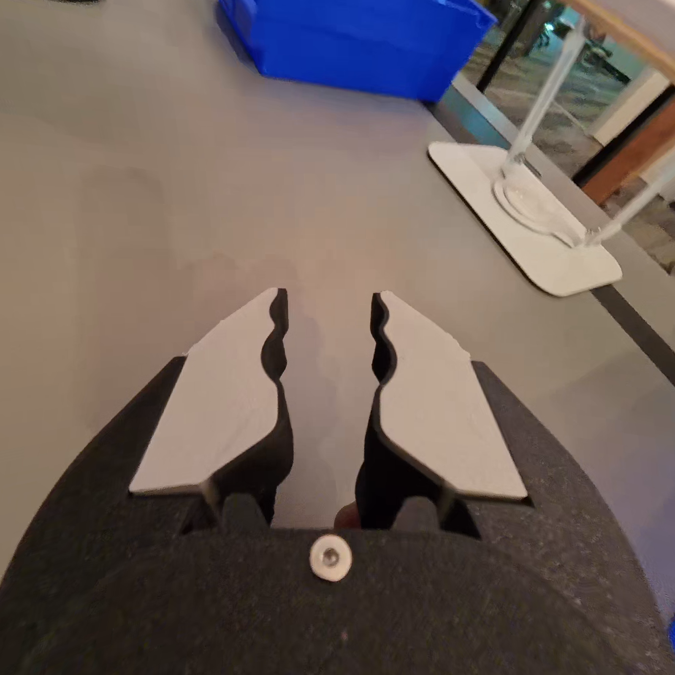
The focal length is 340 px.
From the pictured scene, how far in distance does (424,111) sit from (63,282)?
1.542 feet

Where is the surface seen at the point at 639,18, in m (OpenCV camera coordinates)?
(0.218, -0.231, 0.243)

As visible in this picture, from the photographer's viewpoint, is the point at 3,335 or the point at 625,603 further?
the point at 3,335

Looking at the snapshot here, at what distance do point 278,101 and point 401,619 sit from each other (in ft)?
1.347

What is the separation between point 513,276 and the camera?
318 millimetres

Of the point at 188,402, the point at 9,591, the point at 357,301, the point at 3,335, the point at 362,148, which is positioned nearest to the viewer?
the point at 9,591

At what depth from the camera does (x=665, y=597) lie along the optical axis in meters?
0.204

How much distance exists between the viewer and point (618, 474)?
9.41 inches

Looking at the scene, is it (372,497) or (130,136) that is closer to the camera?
(372,497)

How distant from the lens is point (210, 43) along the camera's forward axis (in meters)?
0.352

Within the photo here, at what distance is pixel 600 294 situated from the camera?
35.5 cm

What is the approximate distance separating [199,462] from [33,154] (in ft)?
0.850

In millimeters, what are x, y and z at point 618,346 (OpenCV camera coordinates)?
(255, 8, 318)

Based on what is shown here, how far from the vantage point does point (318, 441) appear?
18.0cm

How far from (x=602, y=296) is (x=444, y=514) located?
1.282ft

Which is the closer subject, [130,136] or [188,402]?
[188,402]

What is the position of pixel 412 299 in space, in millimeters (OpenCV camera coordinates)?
(56, -29, 257)

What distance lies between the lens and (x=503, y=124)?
526 mm

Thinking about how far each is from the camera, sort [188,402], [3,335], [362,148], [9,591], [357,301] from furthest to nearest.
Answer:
1. [362,148]
2. [357,301]
3. [3,335]
4. [188,402]
5. [9,591]

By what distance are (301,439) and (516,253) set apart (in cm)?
28.1

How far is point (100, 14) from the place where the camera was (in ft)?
1.017

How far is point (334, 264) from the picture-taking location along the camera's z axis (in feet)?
0.814

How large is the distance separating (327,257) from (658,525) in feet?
0.915
